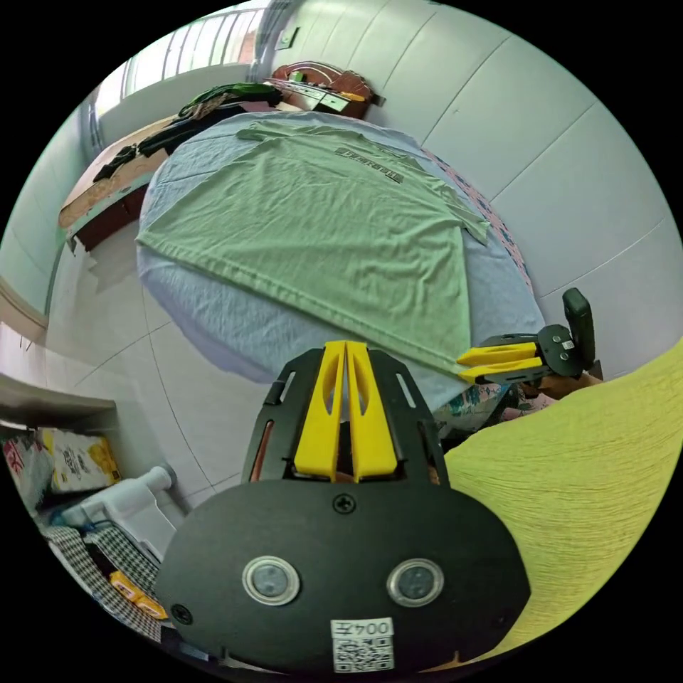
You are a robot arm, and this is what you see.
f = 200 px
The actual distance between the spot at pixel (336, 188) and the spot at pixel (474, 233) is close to 0.552 metres.
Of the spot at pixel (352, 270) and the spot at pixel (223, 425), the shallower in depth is the spot at pixel (352, 270).
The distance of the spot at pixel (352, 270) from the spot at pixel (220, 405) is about 1.188 metres.
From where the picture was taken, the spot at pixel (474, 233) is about 0.603 metres away.
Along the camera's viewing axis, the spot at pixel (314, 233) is 0.358 metres out.
